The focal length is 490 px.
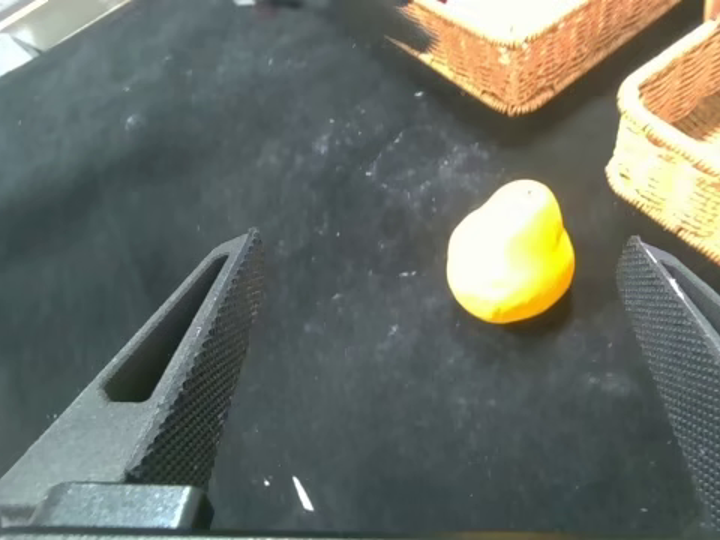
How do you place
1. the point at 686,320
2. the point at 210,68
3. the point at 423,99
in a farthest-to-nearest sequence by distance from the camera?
the point at 210,68
the point at 423,99
the point at 686,320

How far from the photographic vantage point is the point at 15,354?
40.7 cm

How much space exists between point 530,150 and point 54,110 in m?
0.544

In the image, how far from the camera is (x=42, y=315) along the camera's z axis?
0.420 m

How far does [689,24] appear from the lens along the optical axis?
0.367 m

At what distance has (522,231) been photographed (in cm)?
24.0

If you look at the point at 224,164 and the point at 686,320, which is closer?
the point at 686,320

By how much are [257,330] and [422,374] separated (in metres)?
0.122

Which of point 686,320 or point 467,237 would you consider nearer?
point 686,320

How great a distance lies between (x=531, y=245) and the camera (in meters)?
0.243

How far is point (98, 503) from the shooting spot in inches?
2.59

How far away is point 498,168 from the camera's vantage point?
0.353 m

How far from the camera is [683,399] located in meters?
0.091

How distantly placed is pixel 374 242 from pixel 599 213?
0.154 m

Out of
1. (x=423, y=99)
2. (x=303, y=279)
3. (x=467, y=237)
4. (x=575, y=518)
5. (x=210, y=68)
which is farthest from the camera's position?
(x=210, y=68)

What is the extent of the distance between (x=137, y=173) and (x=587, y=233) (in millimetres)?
405

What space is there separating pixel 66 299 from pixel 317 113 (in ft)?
0.862

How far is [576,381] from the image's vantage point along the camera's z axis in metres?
0.259

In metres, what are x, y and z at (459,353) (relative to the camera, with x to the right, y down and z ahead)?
(0.061, 0.050, 0.290)

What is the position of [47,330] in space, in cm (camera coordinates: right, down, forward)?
(-24.7, 4.9, 40.9)

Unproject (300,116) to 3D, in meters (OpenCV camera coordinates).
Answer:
(-0.053, -0.140, 0.454)

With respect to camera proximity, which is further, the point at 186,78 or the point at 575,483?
the point at 186,78

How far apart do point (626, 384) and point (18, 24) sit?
2562mm
